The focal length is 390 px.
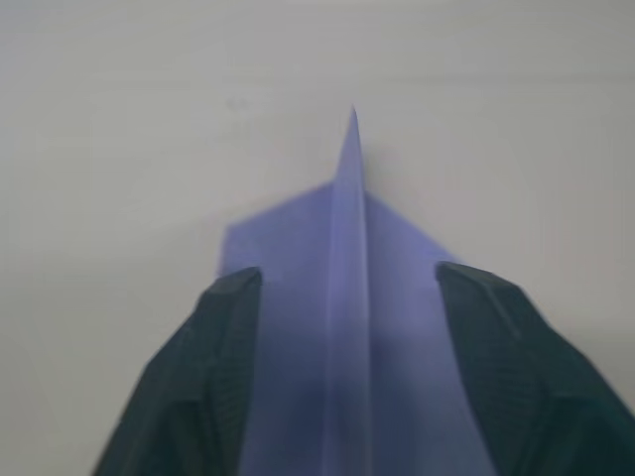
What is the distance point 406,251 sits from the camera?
0.11m

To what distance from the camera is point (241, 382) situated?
73 mm

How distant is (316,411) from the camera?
9.2 centimetres

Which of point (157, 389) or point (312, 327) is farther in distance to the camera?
point (312, 327)

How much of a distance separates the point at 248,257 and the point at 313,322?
2.6cm

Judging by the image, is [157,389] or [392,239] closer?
[157,389]

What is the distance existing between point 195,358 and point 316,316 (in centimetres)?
4.8

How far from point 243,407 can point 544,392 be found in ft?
0.17

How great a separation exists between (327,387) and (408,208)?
0.06m

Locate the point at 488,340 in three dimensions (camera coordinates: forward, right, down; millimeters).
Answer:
(72, 32, 20)

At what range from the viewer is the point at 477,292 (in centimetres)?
7.7

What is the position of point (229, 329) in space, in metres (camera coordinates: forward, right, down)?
(0.068, -0.016, 0.017)

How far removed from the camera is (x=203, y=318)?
0.230ft

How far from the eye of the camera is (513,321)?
2.64 inches

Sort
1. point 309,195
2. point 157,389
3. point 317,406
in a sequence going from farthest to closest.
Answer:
1. point 309,195
2. point 317,406
3. point 157,389

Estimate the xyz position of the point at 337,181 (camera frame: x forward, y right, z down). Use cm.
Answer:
(13.3, 0.7, -1.8)

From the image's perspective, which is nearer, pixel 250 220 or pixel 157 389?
pixel 157 389

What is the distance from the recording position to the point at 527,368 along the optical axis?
2.42 inches

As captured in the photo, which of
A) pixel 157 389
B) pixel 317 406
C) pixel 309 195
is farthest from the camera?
pixel 309 195

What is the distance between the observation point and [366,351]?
0.317ft

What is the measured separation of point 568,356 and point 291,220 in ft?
0.26

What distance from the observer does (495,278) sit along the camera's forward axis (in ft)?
0.27

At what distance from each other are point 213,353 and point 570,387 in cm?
5.5
